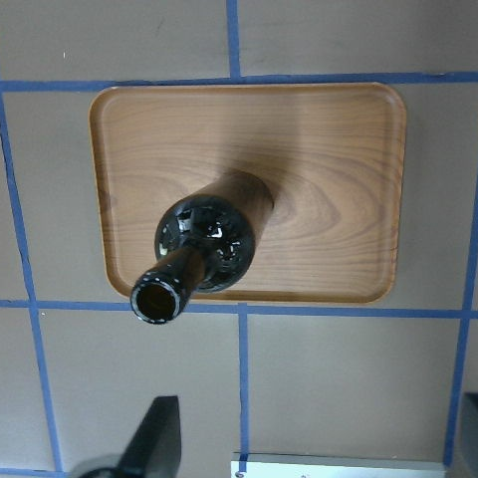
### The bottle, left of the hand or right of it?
left

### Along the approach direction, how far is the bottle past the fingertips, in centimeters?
15.9 cm

